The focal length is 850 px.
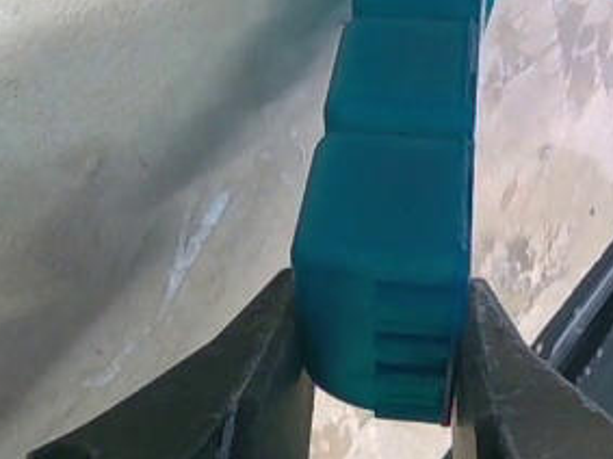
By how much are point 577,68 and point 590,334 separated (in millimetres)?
128

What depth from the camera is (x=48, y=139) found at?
0.142 m

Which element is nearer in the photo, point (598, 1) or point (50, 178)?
point (50, 178)

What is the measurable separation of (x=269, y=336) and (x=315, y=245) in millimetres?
13

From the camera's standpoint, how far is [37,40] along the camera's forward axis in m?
0.137

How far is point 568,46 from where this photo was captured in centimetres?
29.8

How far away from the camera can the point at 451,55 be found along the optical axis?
0.133 meters

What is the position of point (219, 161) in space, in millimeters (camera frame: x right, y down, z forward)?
(-17, -14, 172)

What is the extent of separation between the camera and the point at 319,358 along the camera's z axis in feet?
0.405

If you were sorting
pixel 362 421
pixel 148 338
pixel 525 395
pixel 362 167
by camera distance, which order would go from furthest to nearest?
pixel 362 421, pixel 148 338, pixel 362 167, pixel 525 395

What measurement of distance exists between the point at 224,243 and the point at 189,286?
1.2cm

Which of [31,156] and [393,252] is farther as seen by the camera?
[31,156]

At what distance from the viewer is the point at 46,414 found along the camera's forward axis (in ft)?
0.500

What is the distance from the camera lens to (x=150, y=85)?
156 mm

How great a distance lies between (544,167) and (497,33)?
6.5 cm

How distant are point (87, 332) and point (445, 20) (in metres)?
0.082

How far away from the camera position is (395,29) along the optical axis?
138mm

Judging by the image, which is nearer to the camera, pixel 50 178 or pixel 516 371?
pixel 516 371

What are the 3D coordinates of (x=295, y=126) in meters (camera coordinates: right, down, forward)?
(-0.002, -0.023, 0.188)

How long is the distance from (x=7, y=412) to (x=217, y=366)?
0.058 meters

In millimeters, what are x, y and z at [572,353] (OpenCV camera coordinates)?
(116, 54, 360)

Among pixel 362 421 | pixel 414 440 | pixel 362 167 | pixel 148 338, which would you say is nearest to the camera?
pixel 362 167

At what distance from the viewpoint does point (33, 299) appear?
0.146 m
